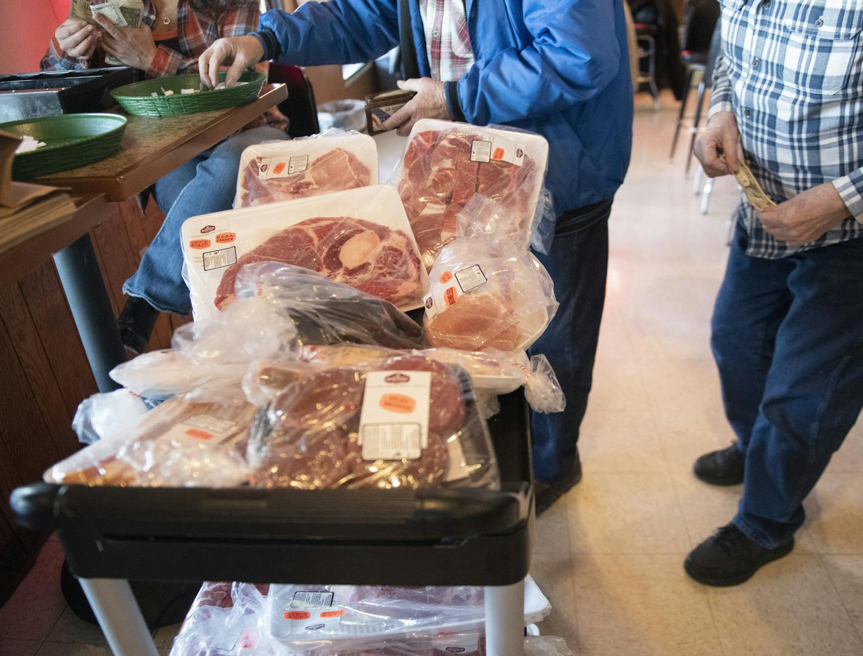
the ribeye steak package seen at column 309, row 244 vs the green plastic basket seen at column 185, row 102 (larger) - The ribeye steak package
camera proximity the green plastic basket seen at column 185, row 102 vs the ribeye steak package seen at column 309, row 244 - The ribeye steak package
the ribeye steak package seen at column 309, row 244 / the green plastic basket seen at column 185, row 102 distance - 41 centimetres
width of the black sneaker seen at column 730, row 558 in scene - 12 centimetres
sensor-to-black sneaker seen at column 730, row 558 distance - 177 centimetres
